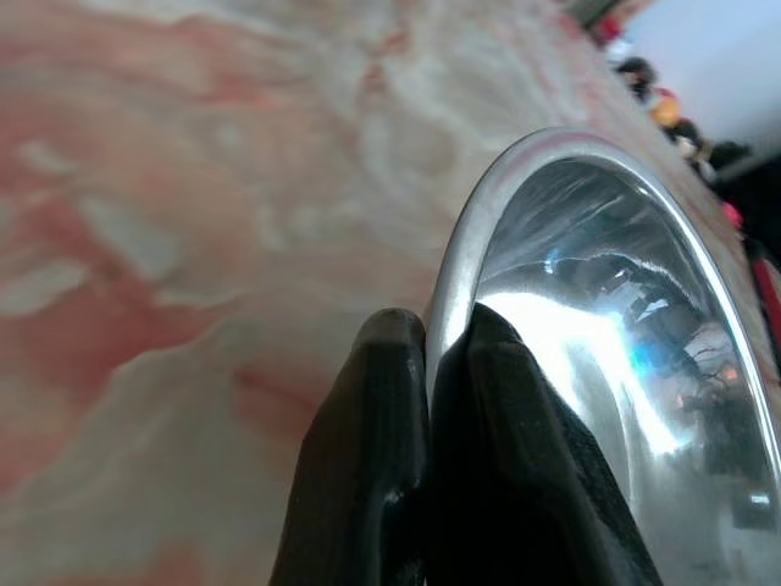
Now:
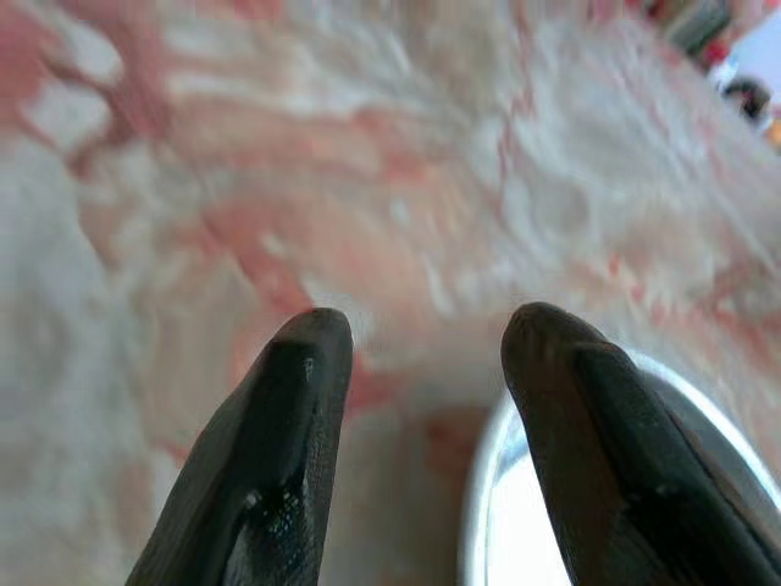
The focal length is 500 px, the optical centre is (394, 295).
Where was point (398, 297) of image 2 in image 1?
[213, 229]
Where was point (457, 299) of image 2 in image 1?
[289, 236]
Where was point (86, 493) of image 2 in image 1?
out of view
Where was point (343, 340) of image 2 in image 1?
on the gripper
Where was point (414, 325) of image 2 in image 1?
[231, 260]
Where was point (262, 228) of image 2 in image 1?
[28, 137]
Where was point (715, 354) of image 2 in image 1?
hidden
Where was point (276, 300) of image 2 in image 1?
[38, 223]
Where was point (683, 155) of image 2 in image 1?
[565, 116]
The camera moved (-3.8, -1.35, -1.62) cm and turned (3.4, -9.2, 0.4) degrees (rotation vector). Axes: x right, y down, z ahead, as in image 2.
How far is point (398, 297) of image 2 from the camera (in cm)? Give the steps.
Same point in image 1: (213, 229)
Lens distortion: small
With the camera's turn undone = (213, 229) rotated by (-3.4, 9.2, -0.4) degrees = (300, 262)
Parallax in x = 300 - 398 = -98 px
Pixels from centre = 300 - 394 = -94 px
Depth = (focal length · move right - pixels from centre · move ahead) / parallax = (500 · (-3.8) - (-94) · (-1.62)) / (-98) = (-1900 - 152.28) / (-98) = -2052.28 / (-98) = 20.9 cm
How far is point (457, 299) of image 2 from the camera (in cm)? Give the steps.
Same point in image 1: (289, 236)
Lens distortion: small
With the camera's turn undone = (289, 236) rotated by (-3.4, 9.2, -0.4) degrees = (371, 267)
Parallax in x = 371 - 457 = -86 px
Pixels from centre = 371 - 394 = -23 px
Depth = (focal length · move right - pixels from centre · move ahead) / parallax = (500 · (-3.8) - (-23) · (-1.62)) / (-86) = (-1900 - 37.26) / (-86) = -1937.26 / (-86) = 22.5 cm
